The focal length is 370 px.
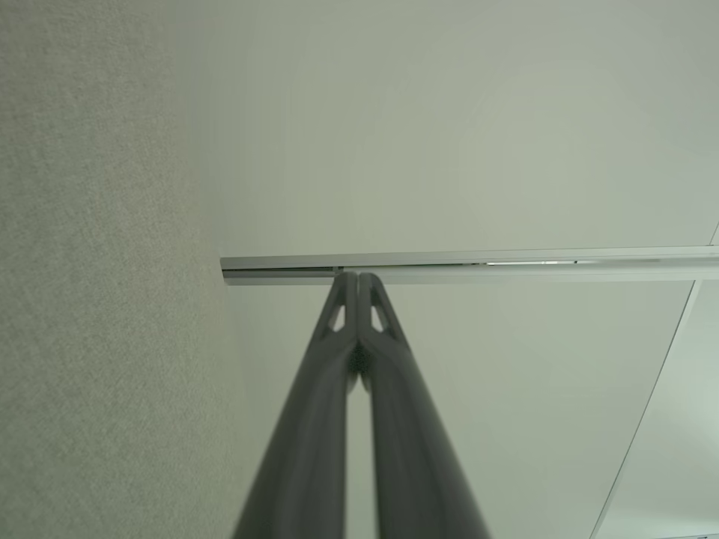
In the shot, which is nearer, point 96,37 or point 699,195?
point 96,37

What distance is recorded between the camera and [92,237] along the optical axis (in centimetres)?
21.4

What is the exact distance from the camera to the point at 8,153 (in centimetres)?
16.2

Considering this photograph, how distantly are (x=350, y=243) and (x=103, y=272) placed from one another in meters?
0.54

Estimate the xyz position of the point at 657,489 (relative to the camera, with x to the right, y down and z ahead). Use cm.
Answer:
(85.7, 63.7, 102.2)

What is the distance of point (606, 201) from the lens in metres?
0.69

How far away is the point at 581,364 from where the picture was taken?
89.6cm

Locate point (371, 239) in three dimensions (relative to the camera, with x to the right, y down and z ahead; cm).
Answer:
(2.4, -6.0, 73.4)

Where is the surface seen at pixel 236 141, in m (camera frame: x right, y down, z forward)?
(-0.213, -0.223, 0.634)

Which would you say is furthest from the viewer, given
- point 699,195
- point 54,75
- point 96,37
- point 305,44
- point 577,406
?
point 577,406

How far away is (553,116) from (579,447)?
0.92 meters

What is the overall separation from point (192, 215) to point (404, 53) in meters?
0.43

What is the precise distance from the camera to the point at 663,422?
0.95 m

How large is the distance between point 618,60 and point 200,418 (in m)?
0.78

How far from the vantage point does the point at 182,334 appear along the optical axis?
318 mm

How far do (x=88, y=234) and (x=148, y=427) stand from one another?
140 millimetres

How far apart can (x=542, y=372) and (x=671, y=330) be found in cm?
31.6

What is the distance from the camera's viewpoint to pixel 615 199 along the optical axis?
0.69 m

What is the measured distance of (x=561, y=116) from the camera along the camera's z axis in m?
0.62

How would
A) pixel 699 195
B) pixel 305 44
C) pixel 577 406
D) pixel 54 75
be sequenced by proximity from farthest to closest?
pixel 577 406, pixel 699 195, pixel 305 44, pixel 54 75

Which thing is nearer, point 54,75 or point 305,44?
point 54,75

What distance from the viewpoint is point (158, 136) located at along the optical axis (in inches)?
11.67

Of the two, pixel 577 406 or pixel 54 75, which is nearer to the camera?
pixel 54 75
